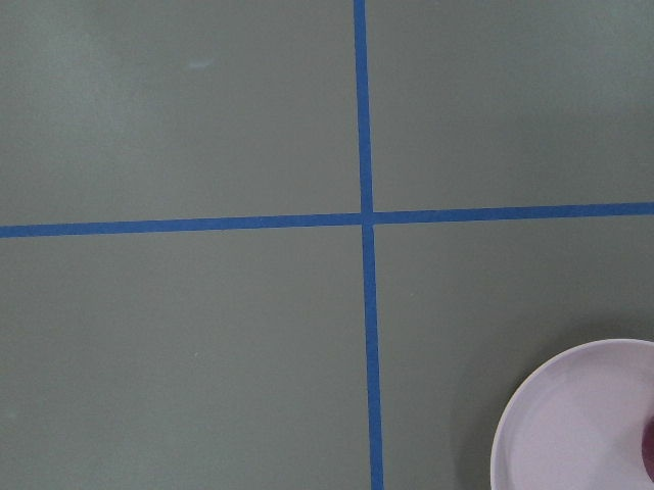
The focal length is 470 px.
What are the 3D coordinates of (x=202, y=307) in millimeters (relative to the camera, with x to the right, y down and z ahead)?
(-104, 51, 399)

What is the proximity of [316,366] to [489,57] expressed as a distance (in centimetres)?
30.0

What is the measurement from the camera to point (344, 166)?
40.3 centimetres

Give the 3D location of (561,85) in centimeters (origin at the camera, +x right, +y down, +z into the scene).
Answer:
(19.7, -13.6, 39.8)

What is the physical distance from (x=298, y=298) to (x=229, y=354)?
74mm

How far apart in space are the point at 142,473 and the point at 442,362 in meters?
0.26

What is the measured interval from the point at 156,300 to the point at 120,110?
0.559 feet

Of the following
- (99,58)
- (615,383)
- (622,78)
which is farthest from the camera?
(99,58)

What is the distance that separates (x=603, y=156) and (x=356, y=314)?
0.24 m

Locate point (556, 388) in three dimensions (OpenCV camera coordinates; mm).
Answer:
(179, 110, 369)

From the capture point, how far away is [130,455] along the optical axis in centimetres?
39.3

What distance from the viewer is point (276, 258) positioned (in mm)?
399

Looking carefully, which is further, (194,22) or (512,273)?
(194,22)

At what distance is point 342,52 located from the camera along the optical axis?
411 mm

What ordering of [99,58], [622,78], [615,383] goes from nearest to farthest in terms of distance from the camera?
[615,383] → [622,78] → [99,58]

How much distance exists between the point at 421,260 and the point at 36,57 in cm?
38.8

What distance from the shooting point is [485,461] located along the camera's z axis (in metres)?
0.38

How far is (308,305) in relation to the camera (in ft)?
1.29

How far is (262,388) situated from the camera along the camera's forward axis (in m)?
0.39

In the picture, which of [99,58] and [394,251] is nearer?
[394,251]

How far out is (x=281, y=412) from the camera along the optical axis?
0.39 m

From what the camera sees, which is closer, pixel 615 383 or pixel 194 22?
pixel 615 383

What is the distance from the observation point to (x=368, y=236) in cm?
39.7
